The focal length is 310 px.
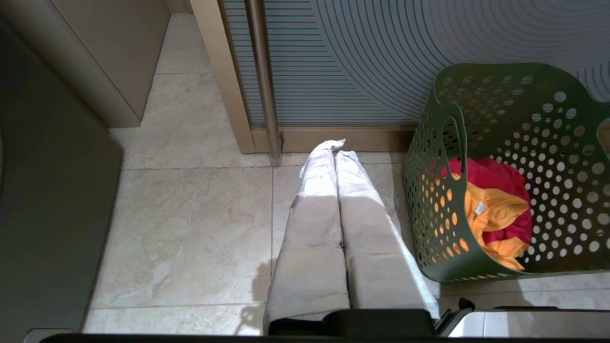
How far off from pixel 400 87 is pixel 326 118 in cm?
17.4

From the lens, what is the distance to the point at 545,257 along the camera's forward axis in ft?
1.923

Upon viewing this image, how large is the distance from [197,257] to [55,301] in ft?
0.849

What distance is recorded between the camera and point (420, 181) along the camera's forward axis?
626 mm

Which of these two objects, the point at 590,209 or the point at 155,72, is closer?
the point at 590,209

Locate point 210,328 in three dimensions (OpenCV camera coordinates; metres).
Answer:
(-0.196, 0.323, 0.641)

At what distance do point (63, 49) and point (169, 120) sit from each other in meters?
0.307

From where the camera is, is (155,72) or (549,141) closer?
(549,141)

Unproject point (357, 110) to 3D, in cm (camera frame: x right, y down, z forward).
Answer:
(11.8, -14.1, 67.9)

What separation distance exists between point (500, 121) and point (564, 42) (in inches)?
7.83

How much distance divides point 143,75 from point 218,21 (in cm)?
54.3

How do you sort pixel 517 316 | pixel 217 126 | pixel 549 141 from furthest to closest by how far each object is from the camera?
1. pixel 217 126
2. pixel 549 141
3. pixel 517 316

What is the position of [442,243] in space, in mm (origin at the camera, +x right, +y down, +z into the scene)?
(239, 120, 532)

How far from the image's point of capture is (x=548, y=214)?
59.5 centimetres

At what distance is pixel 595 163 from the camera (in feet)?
1.679

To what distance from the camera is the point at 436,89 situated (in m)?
0.584

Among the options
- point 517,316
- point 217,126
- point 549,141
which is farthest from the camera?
point 217,126

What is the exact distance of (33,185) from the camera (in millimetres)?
509

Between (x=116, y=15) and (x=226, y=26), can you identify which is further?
(x=116, y=15)

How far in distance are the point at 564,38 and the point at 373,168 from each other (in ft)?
1.495

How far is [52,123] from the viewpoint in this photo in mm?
557

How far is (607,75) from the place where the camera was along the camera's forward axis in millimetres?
592

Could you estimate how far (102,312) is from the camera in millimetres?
648
